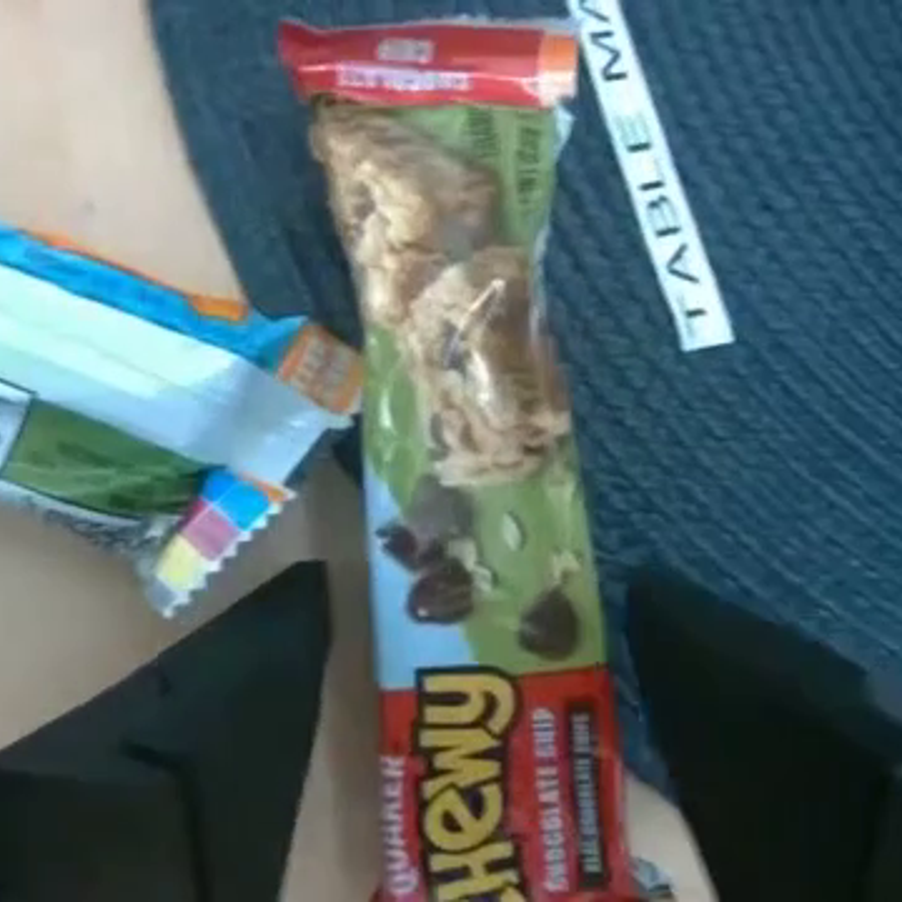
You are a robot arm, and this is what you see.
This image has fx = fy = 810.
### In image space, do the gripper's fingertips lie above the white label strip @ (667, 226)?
No

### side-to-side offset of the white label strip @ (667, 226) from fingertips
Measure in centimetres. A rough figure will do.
Right by 3 centimetres

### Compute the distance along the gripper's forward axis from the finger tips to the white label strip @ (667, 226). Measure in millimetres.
32 millimetres

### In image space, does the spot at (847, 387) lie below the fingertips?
No

